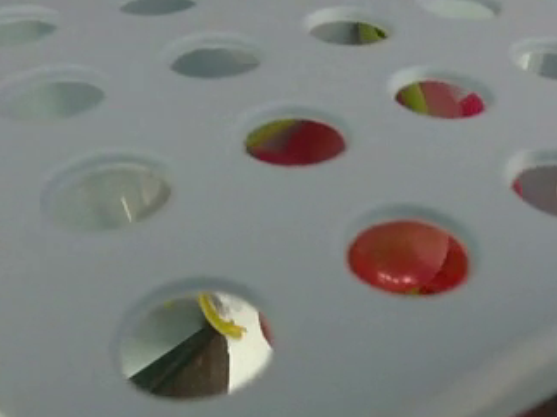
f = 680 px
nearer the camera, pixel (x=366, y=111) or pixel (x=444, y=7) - Pixel (x=366, y=111).
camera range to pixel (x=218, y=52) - 0.070 m.
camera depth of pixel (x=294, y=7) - 0.077 m.
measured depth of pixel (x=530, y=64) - 0.072 m.
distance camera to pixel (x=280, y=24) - 0.073 m.
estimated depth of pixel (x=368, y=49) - 0.068 m.
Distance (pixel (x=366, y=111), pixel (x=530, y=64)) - 0.025 m.
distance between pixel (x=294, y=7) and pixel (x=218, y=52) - 0.012 m.
